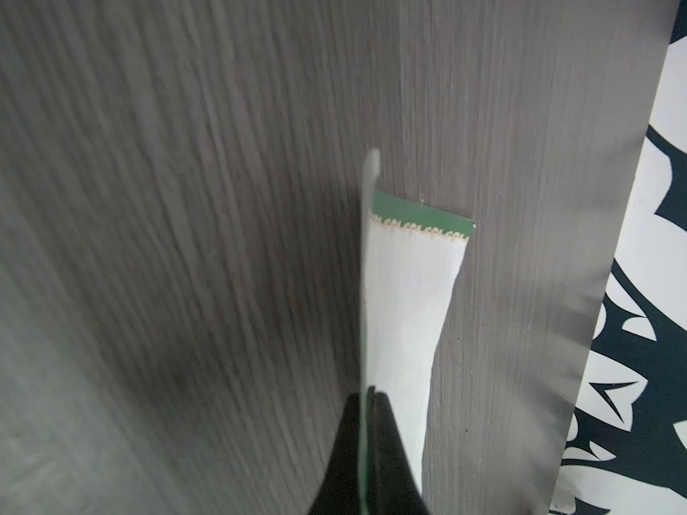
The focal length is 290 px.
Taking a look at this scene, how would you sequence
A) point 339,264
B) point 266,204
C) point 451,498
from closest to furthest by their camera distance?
1. point 266,204
2. point 339,264
3. point 451,498

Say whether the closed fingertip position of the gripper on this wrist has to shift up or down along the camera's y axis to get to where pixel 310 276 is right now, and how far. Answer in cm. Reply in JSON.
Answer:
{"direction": "up", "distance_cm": 4.2}

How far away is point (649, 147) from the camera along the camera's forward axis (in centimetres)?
30.0

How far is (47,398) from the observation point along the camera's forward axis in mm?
69

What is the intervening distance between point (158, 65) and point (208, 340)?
0.064 m

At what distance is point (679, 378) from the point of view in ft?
1.171

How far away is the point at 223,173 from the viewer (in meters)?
0.074

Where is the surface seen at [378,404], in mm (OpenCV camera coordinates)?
(11, 40, 85)

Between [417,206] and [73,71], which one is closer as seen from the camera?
[73,71]

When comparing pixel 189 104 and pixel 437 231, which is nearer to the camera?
pixel 189 104

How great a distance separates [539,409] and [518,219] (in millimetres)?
281

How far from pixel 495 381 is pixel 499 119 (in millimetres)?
184

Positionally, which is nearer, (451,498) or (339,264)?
(339,264)

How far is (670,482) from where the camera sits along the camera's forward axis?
412 mm

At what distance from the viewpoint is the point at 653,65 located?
0.251m

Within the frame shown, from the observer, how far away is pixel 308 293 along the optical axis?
99 mm

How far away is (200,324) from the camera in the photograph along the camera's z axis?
8.2cm

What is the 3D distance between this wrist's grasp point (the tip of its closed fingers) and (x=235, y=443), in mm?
43

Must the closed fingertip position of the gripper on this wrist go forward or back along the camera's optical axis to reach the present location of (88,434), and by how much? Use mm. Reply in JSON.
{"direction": "back", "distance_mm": 21}

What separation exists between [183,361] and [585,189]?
302 millimetres

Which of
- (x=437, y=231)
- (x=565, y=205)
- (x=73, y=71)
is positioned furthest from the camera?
(x=565, y=205)

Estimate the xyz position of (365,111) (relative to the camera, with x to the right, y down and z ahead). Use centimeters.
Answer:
(0.7, -4.5, 9.2)

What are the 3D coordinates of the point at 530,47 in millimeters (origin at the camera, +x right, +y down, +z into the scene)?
(93, -98, 134)

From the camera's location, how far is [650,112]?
28.9 centimetres

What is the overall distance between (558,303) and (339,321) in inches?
10.42

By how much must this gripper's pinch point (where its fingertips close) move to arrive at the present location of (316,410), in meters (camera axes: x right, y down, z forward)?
(-0.017, 0.009, 0.020)

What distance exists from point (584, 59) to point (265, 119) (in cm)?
21.4
